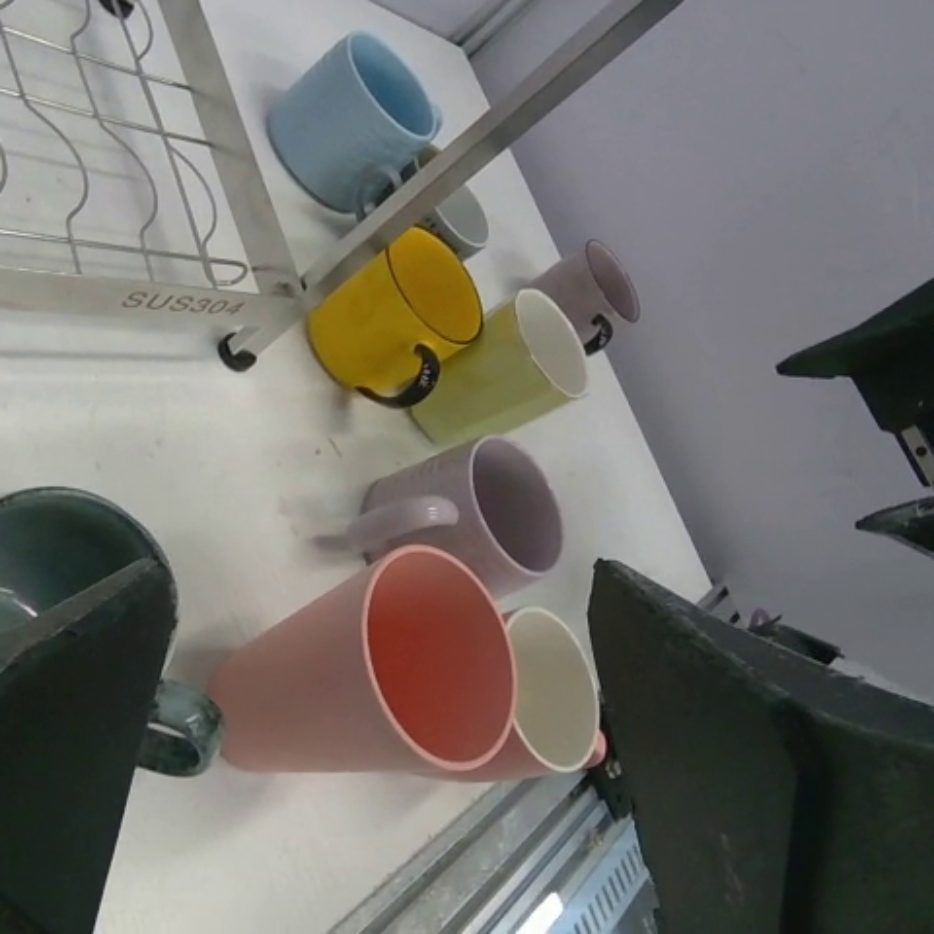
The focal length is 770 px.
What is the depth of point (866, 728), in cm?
6.6
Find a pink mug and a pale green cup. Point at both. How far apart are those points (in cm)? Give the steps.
Pink mug: at (432, 701), depth ~ 33.7 cm
Pale green cup: at (524, 368), depth ~ 48.5 cm
Gap across the image ~ 18.1 cm
Depth gap = 48.5 - 33.7 = 14.8 cm
Straight-line distance = sqrt(gap across the image**2 + depth gap**2) = sqrt(18.1**2 + 14.8**2) = 23.4 cm
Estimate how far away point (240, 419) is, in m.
0.441
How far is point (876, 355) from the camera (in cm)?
42.3
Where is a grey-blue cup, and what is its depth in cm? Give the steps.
Position in the image: (355, 115)
Opposite edges: (306, 74), (397, 171)
Size in the image = sqrt((397 - 306)**2 + (171 - 74)**2) = 133 px
Real size ~ 9.2 cm
Depth = focal length * real size / size in the image = 770 * 9.2 / 133 = 53.3 cm
